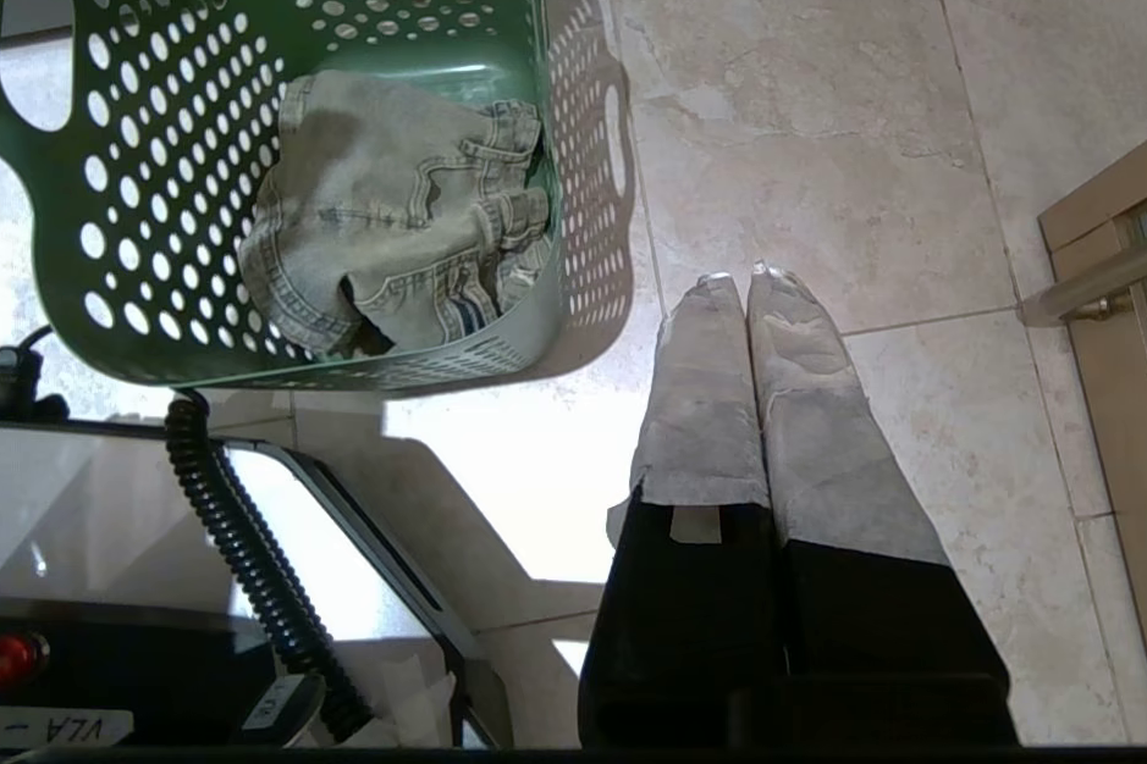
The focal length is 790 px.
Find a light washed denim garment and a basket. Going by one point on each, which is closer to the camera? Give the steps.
Light washed denim garment: pixel (395, 216), depth ≈ 60.2 cm
Basket: pixel (138, 189), depth ≈ 47.0 cm
Depths: 47.0 < 60.2
Closer to the camera: basket
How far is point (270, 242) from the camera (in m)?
0.526
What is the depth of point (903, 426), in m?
0.699
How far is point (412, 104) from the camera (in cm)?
65.4
